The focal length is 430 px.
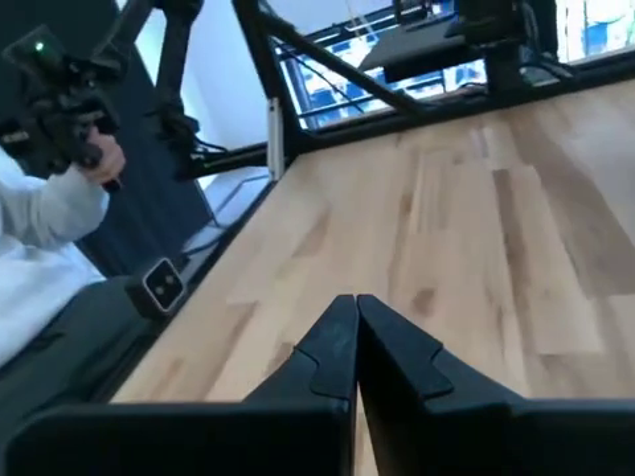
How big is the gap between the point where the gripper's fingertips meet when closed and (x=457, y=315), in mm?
230

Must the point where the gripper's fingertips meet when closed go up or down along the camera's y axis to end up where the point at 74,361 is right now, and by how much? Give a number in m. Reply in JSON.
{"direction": "down", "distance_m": 0.109}

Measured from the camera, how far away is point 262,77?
2.388ft

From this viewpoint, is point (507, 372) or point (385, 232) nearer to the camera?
point (507, 372)

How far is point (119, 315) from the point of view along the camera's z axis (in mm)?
492

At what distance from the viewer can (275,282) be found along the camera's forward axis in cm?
43.3

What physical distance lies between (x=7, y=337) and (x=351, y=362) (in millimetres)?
551

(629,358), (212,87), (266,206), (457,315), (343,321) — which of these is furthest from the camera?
(212,87)

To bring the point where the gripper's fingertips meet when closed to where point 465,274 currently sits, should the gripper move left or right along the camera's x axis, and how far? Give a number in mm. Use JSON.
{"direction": "right", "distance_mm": 110}

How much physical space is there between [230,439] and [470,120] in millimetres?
698

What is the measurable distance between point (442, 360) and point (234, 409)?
0.044 m

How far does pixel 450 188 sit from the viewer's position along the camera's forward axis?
0.490 metres

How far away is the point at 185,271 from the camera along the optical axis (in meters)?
0.468

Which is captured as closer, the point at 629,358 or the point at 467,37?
the point at 629,358

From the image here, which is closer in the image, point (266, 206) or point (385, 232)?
point (385, 232)

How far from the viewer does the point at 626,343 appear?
0.251 m

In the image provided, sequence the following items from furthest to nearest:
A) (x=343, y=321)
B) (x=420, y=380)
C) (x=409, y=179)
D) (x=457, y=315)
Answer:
(x=409, y=179)
(x=457, y=315)
(x=343, y=321)
(x=420, y=380)

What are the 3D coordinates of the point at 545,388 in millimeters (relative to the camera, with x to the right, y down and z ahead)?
(131, 86, 243)

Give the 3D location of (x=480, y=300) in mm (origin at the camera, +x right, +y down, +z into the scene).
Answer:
(122, 47, 320)

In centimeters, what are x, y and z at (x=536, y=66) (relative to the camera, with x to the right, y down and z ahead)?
(33.7, -26.4, 65.7)

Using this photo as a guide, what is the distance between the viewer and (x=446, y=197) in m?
0.475

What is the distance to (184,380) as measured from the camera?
350 mm

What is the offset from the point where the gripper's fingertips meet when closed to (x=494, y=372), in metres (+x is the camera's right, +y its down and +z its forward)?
(0.098, 0.064, 0.155)

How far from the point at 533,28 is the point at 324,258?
1.531 ft

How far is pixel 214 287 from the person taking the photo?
46.5 cm

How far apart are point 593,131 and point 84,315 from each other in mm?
646

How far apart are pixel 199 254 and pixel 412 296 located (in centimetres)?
27.9
